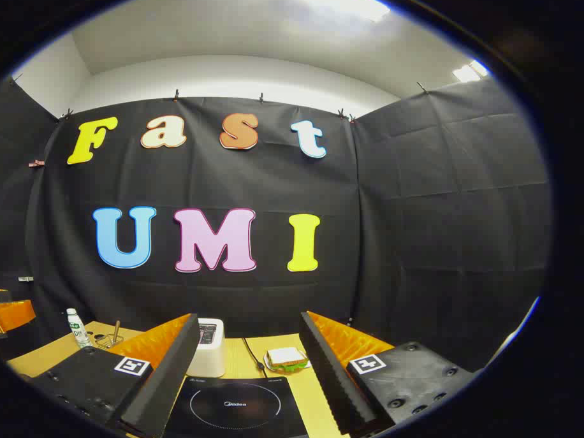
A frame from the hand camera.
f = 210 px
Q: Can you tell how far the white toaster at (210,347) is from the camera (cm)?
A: Roughly 41.0 centimetres
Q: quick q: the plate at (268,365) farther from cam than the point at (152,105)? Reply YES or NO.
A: NO
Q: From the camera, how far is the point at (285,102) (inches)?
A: Roughly 51.6 inches
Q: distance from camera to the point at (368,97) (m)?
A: Roughly 1.687 metres
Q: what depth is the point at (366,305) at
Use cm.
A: Roughly 101.4 centimetres
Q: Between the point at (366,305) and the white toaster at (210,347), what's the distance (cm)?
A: Roughly 89.6 centimetres
